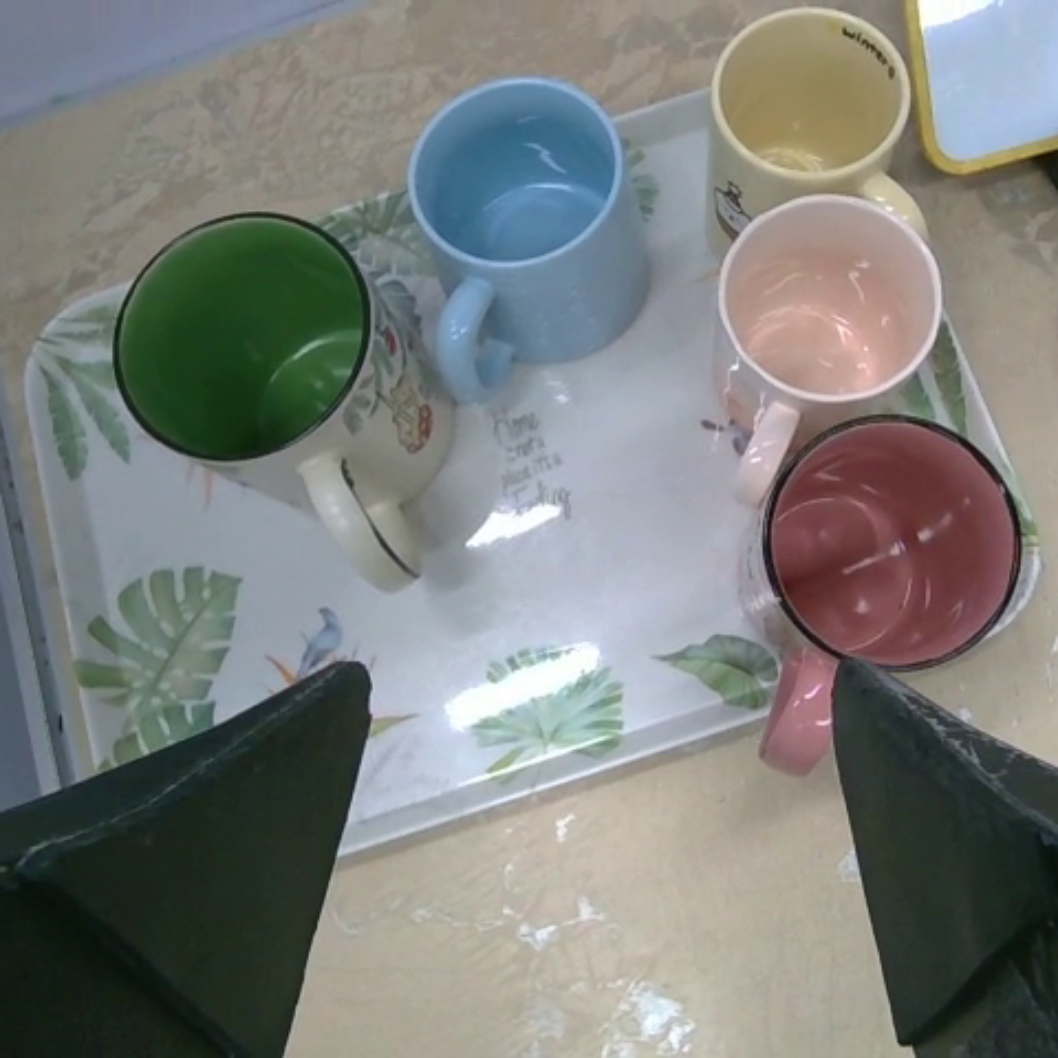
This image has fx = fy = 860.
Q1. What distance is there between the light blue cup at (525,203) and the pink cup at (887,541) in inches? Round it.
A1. 10

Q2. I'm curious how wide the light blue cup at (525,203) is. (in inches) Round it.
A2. 4

